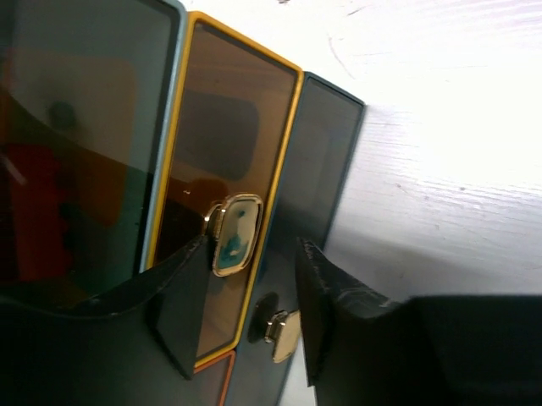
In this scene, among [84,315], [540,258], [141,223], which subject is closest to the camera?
[84,315]

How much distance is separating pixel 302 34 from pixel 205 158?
0.597 feet

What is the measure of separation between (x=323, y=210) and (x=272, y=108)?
0.324 feet

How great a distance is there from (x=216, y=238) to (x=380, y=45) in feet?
0.59

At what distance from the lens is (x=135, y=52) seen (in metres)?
0.10

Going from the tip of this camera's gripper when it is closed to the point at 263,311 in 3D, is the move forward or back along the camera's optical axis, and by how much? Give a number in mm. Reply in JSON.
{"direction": "forward", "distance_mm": 65}

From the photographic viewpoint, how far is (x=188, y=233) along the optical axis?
141 millimetres

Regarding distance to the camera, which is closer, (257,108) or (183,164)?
(183,164)

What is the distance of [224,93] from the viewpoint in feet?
0.43

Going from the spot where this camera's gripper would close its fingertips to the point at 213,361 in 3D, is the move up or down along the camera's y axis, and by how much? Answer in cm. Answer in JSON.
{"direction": "down", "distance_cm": 7.2}

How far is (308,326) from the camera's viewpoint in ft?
0.35

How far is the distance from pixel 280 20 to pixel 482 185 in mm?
201

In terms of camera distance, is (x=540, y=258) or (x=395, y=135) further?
(x=395, y=135)

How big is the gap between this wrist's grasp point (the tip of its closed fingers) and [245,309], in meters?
0.06

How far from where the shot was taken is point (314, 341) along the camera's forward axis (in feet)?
0.31

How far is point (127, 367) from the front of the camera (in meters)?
0.06

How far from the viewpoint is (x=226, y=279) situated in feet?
0.57

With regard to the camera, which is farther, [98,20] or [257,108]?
[257,108]

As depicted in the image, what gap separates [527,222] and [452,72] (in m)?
0.10

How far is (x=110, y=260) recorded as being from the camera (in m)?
0.12

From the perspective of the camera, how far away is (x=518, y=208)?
0.595 feet

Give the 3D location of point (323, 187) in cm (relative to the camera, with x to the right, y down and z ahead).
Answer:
(4.0, -1.3, 22.2)

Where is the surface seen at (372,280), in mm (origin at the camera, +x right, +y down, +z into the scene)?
(76, 53, 234)

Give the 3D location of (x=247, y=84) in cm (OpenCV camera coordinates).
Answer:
(-0.7, -5.2, 14.0)

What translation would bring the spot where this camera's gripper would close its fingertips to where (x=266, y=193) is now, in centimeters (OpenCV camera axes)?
(0.6, -2.3, 2.5)

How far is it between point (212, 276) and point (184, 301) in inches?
2.38

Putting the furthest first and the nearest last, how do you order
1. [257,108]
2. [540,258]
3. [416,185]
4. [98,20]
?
[416,185] > [540,258] > [257,108] > [98,20]
